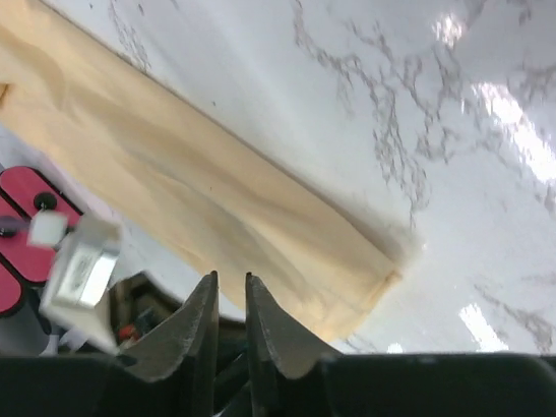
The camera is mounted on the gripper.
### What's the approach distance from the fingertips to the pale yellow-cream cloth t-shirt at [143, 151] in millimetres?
around 176 mm

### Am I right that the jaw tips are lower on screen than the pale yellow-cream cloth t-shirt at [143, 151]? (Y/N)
Y

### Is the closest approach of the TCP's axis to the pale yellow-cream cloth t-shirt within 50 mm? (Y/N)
N

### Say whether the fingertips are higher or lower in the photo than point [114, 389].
higher

